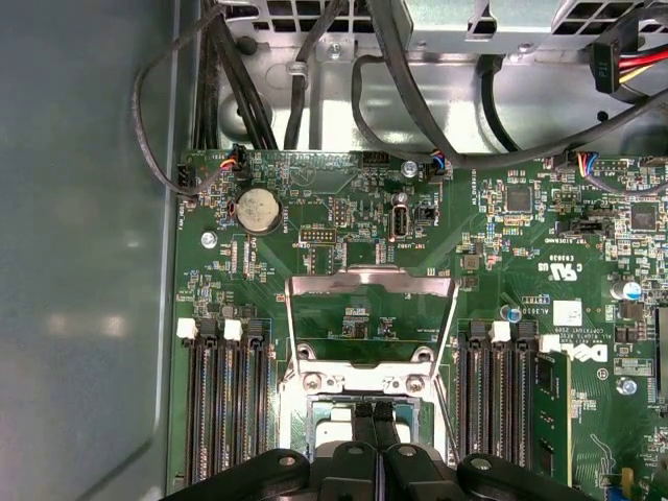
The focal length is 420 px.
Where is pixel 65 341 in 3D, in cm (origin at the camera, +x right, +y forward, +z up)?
(-8.1, 12.4, -2.5)

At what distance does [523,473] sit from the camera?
0.099 metres

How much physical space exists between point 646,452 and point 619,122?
0.488 feet

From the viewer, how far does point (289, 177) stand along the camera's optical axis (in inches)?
7.79

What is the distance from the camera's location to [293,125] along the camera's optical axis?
210 millimetres

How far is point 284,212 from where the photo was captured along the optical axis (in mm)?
197

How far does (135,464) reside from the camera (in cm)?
16.7

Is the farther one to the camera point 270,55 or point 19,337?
point 270,55

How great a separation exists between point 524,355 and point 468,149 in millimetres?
103

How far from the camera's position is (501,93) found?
0.692ft

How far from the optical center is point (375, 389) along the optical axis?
0.602 feet

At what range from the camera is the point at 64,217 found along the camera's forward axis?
124 millimetres

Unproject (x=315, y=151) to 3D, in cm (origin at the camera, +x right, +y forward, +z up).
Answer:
(-0.8, 19.8, 5.1)

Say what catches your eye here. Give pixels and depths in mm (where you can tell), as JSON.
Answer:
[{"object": "cpu cover", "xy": [371, 279]}, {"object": "round coin battery", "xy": [257, 210], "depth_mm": 191}]

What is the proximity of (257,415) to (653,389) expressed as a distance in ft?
0.598

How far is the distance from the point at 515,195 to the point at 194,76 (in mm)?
171

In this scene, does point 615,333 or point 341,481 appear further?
point 615,333
